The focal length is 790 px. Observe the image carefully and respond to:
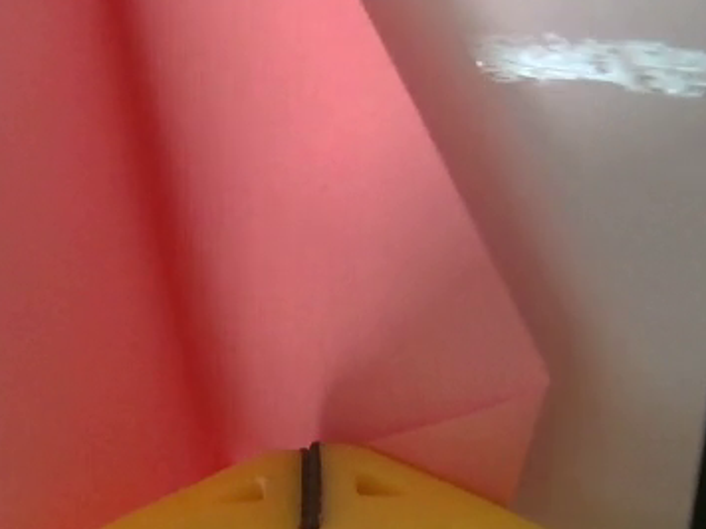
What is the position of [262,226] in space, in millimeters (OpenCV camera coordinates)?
(-12, -5, 100)

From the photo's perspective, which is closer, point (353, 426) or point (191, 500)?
point (191, 500)

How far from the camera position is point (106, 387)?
0.100m

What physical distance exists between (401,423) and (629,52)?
4.8cm

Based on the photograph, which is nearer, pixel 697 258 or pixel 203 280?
pixel 697 258

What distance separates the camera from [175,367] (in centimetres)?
10.8

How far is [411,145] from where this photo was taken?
8.8 centimetres

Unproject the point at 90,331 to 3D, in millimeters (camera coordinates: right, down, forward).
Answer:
(-33, 9, 98)

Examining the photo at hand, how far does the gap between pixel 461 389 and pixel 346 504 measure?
0.068ft

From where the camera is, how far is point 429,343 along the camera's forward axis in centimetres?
9.2

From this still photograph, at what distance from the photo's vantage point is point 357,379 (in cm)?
9.7

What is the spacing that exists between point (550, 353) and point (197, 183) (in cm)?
4.9

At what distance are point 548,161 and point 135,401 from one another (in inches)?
2.39

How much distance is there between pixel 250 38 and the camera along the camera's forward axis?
0.093 m

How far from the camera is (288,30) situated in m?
0.091

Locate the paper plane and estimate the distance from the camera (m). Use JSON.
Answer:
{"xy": [58, 117], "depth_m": 0.094}

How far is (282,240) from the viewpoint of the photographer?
0.325 feet
